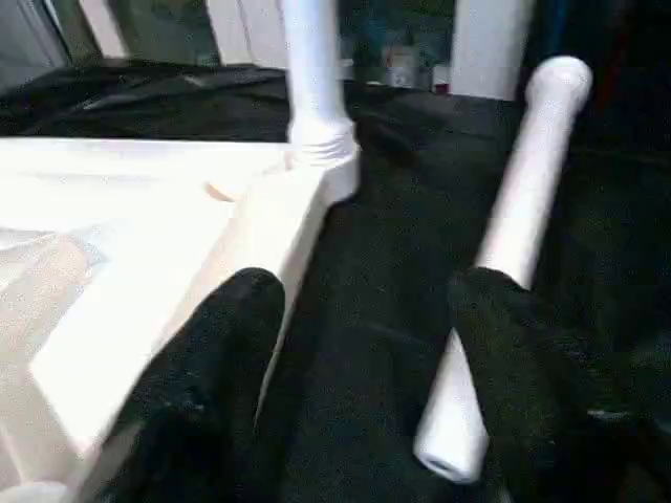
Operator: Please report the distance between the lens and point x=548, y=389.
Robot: About 6.8 cm.
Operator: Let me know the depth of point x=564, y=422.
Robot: About 6.4 cm.
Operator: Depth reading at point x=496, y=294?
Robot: About 8.7 cm.
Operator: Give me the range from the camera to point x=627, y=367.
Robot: About 23.3 cm.
